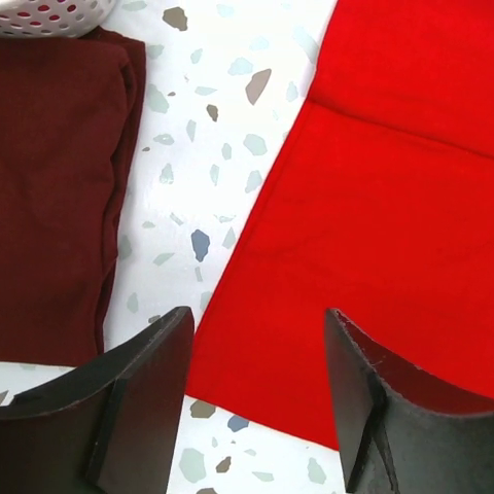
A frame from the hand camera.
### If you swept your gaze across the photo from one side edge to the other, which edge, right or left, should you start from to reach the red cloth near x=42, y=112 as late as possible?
Right

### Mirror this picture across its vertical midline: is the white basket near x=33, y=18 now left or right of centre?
Right

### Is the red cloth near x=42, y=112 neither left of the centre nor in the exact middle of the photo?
No

